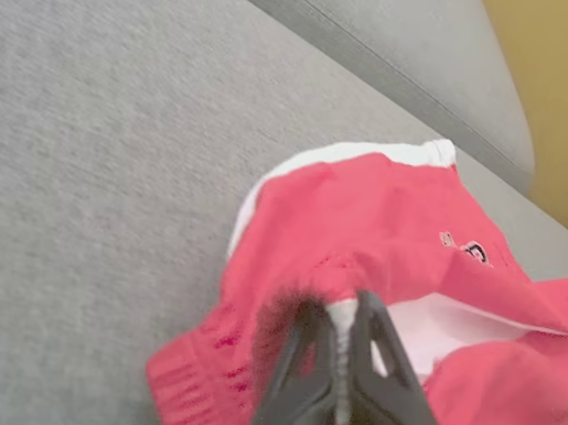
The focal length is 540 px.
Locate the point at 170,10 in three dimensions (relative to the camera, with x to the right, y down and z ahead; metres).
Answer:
(-0.053, -0.095, 0.269)

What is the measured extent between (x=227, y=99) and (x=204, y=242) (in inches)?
3.30

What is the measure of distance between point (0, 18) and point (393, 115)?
0.26 m

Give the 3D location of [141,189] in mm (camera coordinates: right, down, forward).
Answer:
(-48, -7, 189)

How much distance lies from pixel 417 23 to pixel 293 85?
1.148 feet

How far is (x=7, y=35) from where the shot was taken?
19.1 cm

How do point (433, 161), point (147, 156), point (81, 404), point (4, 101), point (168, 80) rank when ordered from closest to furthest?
point (81, 404) < point (4, 101) < point (147, 156) < point (168, 80) < point (433, 161)

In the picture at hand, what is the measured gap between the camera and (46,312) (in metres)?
0.15

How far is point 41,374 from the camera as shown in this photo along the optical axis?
0.453 ft

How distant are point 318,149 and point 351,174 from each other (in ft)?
0.07

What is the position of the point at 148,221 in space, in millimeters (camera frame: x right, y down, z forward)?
(-44, 3, 184)

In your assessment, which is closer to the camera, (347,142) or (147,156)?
(147,156)

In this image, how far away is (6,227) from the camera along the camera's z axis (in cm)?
15.3

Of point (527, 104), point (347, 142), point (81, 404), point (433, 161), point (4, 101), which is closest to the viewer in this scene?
point (81, 404)

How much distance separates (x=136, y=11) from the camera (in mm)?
247

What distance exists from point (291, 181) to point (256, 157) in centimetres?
2.5

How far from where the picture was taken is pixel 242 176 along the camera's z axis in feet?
0.74

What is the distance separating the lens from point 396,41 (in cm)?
56.0

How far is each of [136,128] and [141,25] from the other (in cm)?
6.3

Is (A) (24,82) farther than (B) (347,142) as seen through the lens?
No

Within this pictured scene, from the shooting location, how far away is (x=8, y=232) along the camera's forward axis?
0.15 m

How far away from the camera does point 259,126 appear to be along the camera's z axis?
254 millimetres
